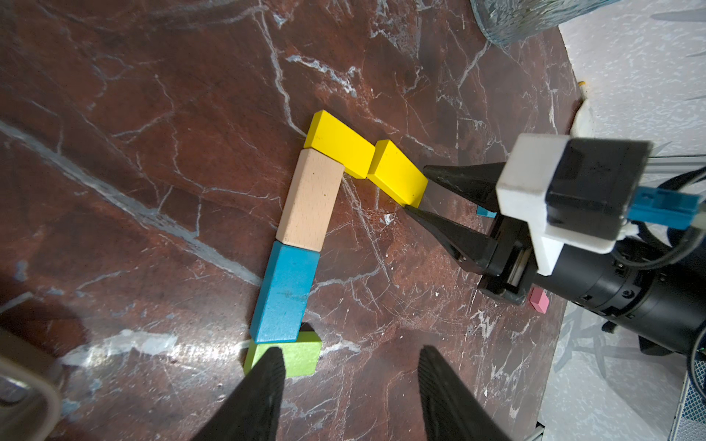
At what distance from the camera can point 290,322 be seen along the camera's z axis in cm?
16.5

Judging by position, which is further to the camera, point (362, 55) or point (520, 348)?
point (520, 348)

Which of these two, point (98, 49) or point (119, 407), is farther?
point (119, 407)

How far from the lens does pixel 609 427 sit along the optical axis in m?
0.622

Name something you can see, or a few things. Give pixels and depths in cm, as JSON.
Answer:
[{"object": "green block", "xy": [298, 353], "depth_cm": 17.4}]

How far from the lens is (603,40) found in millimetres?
419

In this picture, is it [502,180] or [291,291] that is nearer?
[502,180]

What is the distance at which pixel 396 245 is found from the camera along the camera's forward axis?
9.36 inches

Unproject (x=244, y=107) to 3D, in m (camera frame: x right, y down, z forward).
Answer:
(-0.063, -0.061, 0.145)

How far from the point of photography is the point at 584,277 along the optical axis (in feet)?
0.538

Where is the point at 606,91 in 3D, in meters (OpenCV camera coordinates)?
(0.529, -0.249, 0.512)

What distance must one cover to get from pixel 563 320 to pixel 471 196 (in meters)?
0.783

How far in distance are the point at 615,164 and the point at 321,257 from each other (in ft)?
0.536

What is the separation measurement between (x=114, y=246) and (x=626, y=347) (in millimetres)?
1002

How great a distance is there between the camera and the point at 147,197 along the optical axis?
12.5cm

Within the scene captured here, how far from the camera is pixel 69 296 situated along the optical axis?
0.113 metres

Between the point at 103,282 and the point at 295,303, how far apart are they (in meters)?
0.098

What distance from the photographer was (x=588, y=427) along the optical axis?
64.6 centimetres
